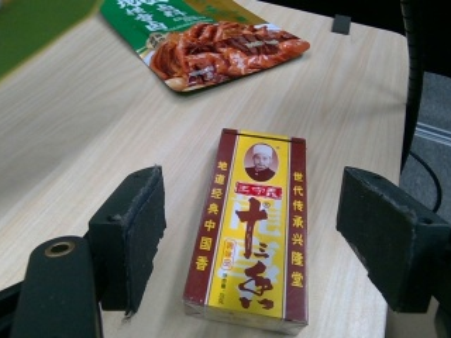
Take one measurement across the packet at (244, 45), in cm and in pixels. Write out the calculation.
Actual size ≈ 18.6 cm
Endpoints: (131, 45), (309, 45)
Apparent size = 309 - 131 = 178 px
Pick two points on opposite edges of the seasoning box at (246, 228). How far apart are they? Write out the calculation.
Actual size ≈ 5.7 cm
Endpoints: (201, 222), (307, 237)
Apparent size = √((307 - 201)² + (237 - 222)²) = 107 px
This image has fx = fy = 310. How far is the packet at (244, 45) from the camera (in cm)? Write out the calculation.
Distance = focal length × actual size / apparent size = 310 × 18.6 / 178 = 32.4 cm
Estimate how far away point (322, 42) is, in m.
0.348
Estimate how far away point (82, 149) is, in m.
0.229
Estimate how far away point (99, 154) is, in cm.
22.7
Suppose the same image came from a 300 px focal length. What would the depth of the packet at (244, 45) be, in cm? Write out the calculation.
Distance = focal length × actual size / apparent size = 300 × 18.6 / 178 = 31.3 cm
